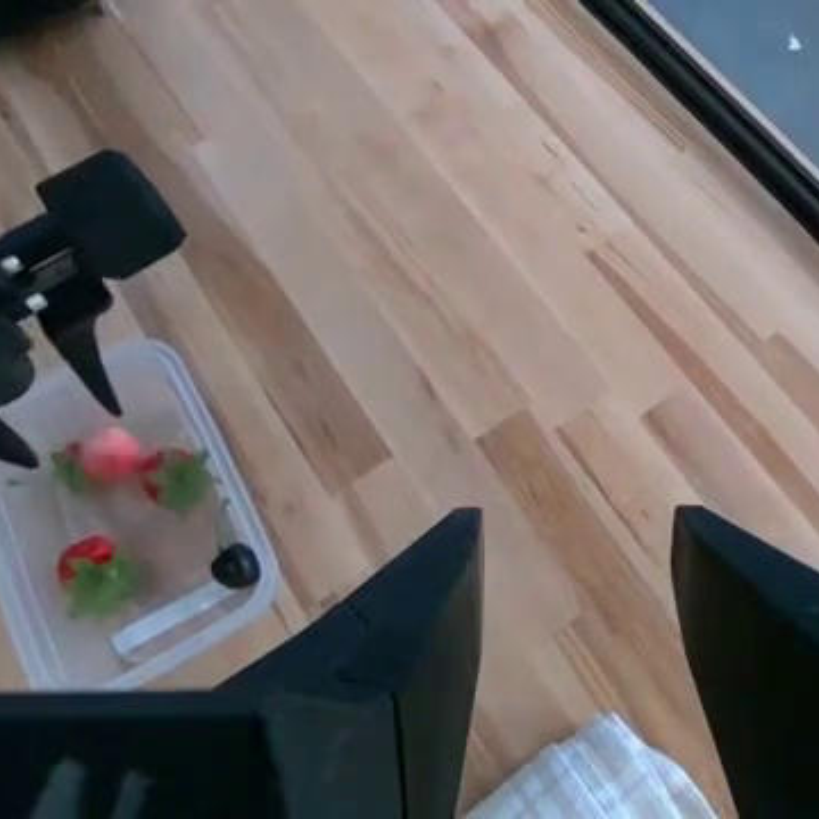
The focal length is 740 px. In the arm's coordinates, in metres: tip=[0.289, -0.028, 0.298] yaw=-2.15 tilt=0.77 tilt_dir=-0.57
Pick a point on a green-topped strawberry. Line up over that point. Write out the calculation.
Green-topped strawberry: pixel (176, 478)
Going straight down, the gripper lands at: (540, 679)
Offset right in the image ≈ -0.199 m
Offset up in the image ≈ 0.100 m
Image right, in the arm's axes = (cos(yaw), sin(yaw)) = (cos(-2.15), sin(-2.15)) = (-0.547, -0.837)
Image up, in the arm's axes = (-sin(yaw), cos(yaw)) = (0.837, -0.547)
Move = offset right × image right + offset up × image up = -0.199 × (-0.547, -0.837) + 0.100 × (0.837, -0.547) = (0.193, 0.112) m
Goal = tip + move = (0.289, -0.028) + (0.193, 0.112) = (0.482, 0.084) m
Length of the move = √(0.193² + 0.112²) = 0.223 m
Already lined up (within 0.02 m)? 0.223 ≥ 0.02, so no
